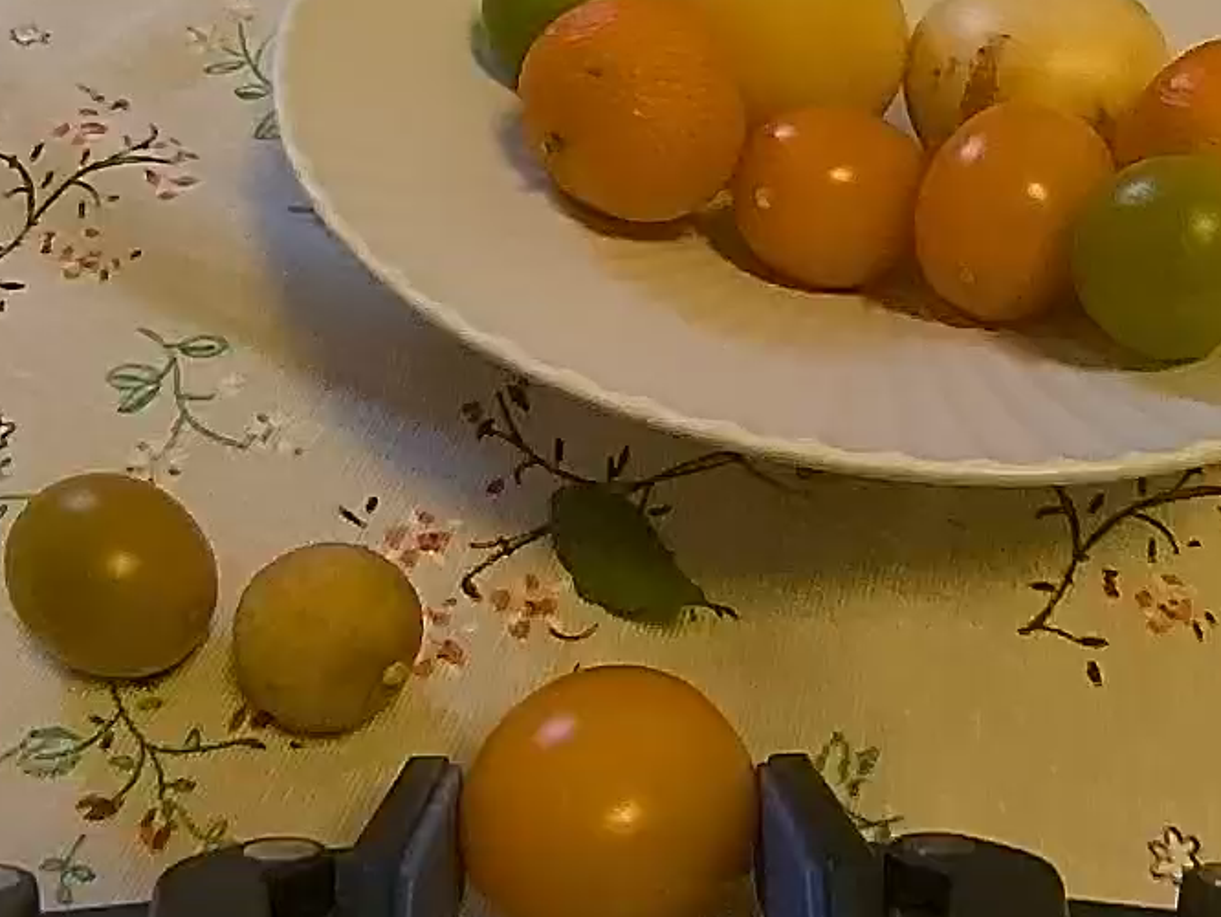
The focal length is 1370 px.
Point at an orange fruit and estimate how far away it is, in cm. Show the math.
Location: (633, 118)
Edge pixels: (581, 4), (680, 217)
Apparent size = √((680 − 581)² + (217 − 4)²) = 235 px
True size ≈ 3.8 cm
Distance from the camera = focal length × true size / apparent size = 1370 × 3.8 / 235 = 22.2 cm
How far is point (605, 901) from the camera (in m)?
0.136
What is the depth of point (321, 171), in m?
0.196
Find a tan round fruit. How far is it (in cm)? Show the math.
Location: (327, 631)
Edge pixels: (231, 639), (422, 639)
Apparent size = 422 − 231 = 191 px
True size ≈ 2.6 cm
Distance from the camera = focal length × true size / apparent size = 1370 × 2.6 / 191 = 18.6 cm
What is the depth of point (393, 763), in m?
0.184
